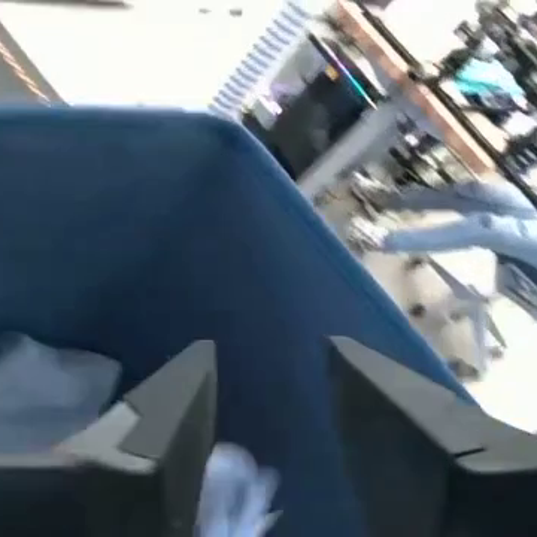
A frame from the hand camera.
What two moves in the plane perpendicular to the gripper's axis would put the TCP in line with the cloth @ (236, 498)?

0.3 centimeters left; 12.7 centimeters down

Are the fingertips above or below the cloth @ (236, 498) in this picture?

above

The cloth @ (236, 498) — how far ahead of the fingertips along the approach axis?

8.5 centimeters

